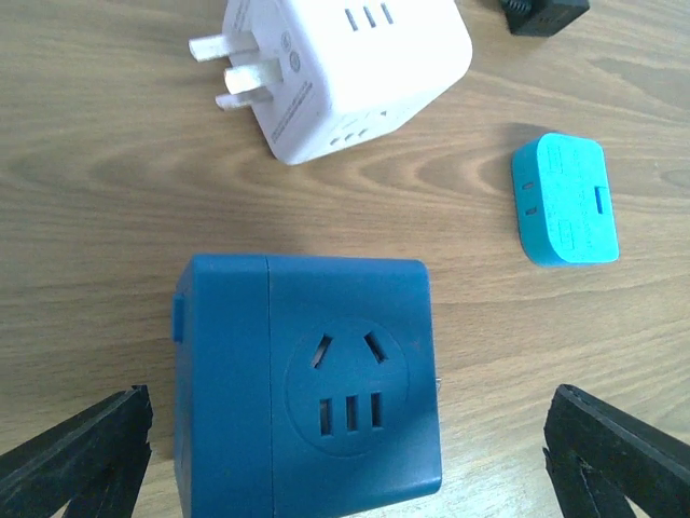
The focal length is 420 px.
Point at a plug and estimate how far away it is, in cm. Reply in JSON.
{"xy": [307, 384], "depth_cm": 9.1}
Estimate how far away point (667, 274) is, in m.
0.26
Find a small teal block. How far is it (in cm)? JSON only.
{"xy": [565, 200], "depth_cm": 20.3}
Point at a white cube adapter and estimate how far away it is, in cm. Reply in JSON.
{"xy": [340, 70], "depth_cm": 11.1}
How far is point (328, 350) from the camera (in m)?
0.09
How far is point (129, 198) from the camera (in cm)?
13.7
